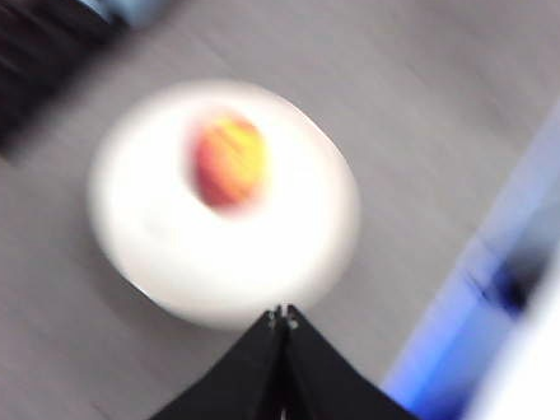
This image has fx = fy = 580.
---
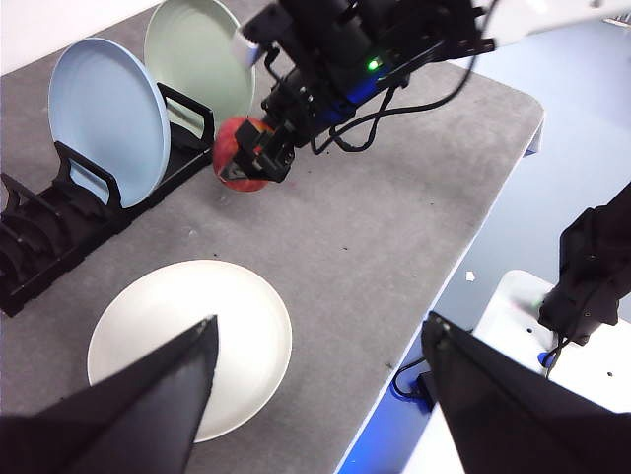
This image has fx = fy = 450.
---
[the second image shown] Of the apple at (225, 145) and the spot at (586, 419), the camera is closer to the spot at (586, 419).
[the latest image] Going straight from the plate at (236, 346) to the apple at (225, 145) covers 216 millimetres.
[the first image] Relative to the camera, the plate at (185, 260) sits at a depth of 461 millimetres.
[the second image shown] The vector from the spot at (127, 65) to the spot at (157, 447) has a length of 525 millimetres.
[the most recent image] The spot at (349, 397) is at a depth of 465 millimetres.
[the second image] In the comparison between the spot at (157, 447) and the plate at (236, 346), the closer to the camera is the spot at (157, 447).
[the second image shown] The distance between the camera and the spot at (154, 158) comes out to 538 millimetres.
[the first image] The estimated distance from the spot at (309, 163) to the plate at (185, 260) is 131 millimetres.
